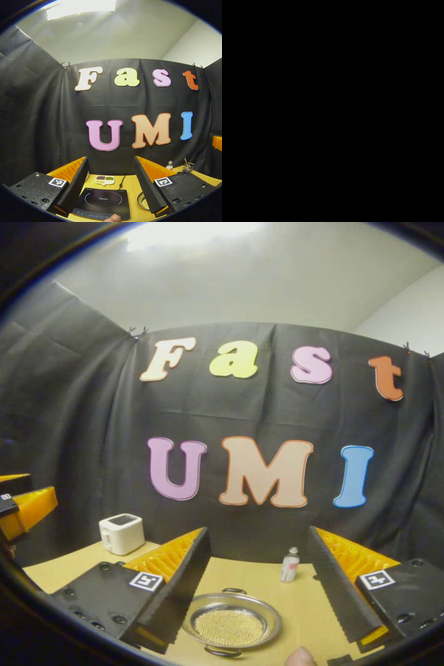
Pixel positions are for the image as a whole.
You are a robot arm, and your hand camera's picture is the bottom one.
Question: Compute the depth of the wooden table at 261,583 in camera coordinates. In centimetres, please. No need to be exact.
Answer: 57 centimetres

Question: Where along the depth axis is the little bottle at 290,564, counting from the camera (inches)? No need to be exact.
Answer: 22 inches

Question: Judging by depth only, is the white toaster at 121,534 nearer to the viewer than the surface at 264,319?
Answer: yes

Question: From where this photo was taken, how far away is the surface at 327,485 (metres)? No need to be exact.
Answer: 0.72 metres

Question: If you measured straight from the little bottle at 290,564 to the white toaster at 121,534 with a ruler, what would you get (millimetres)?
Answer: 665 millimetres

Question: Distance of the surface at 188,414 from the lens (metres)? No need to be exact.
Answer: 0.88 metres

